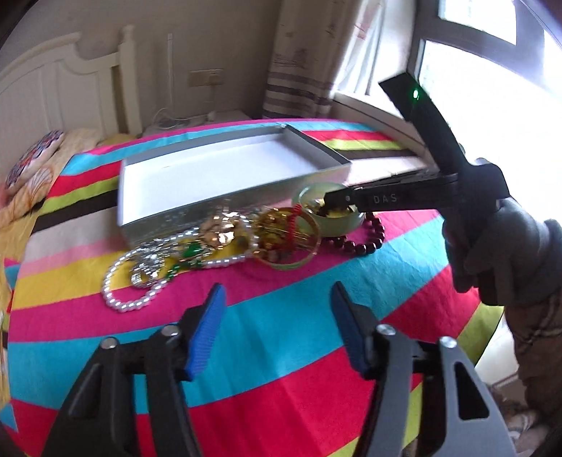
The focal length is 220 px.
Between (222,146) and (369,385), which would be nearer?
(369,385)

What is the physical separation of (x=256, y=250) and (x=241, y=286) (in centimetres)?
3.5

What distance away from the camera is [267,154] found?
34.1 centimetres

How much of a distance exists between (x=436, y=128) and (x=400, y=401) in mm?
145

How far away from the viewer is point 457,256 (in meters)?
0.139

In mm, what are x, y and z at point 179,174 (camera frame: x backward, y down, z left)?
(-280, -75, 140)

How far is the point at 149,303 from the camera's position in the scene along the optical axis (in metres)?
0.150

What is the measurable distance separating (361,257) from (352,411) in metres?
0.142

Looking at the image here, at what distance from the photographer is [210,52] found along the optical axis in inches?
30.53

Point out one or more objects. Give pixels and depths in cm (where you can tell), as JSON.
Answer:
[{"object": "pearl necklace", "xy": [124, 306]}, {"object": "silver brooch", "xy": [146, 273], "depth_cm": 16.2}]

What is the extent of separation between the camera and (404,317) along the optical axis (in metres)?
0.161

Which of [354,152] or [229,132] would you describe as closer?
[229,132]

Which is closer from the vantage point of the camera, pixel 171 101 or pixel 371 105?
pixel 371 105

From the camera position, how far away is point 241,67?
0.897 m

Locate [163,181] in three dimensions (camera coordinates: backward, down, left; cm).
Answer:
(-26.6, -6.4, 15.9)

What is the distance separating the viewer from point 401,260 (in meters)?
0.210

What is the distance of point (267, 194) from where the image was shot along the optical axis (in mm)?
232

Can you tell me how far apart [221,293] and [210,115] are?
96.9 centimetres
